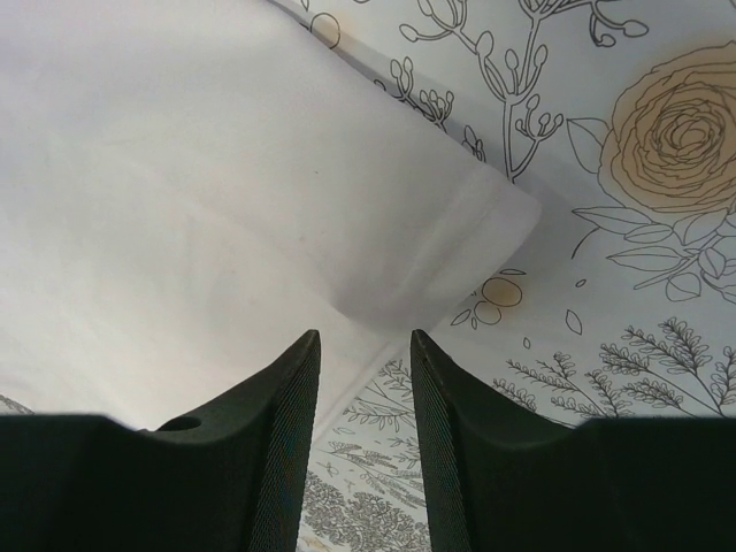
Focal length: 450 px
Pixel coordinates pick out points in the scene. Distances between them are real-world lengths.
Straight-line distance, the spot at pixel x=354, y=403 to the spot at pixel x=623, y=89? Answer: 158 mm
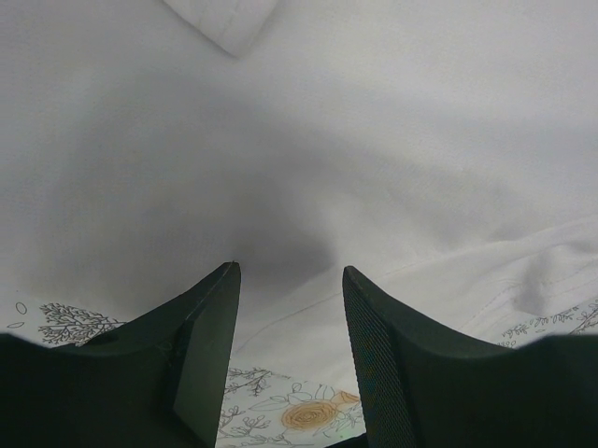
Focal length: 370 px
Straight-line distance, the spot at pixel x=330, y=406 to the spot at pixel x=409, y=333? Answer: 194 mm
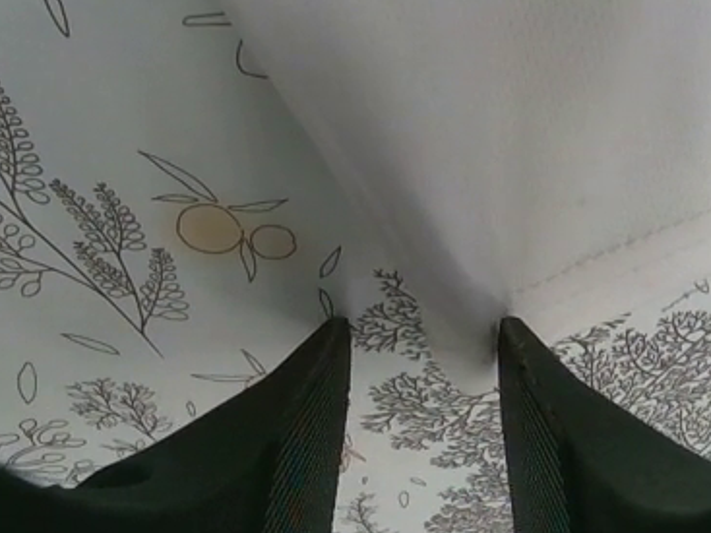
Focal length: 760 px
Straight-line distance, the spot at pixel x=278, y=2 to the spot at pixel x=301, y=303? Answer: 62 mm
